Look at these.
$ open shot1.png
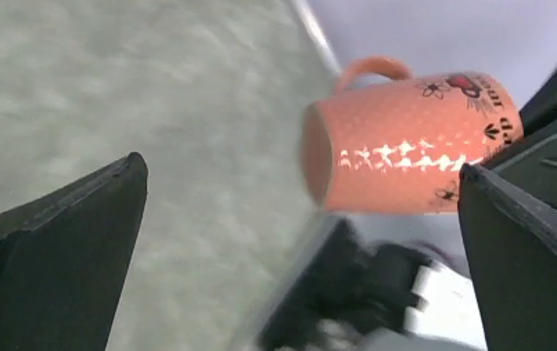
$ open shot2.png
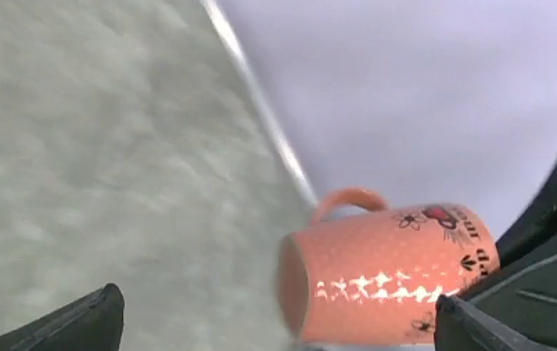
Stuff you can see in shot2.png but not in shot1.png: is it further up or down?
up
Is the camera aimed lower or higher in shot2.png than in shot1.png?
higher
